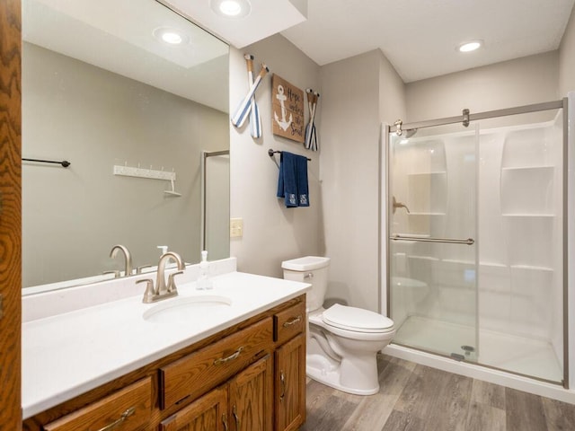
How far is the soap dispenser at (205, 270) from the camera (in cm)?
150.6
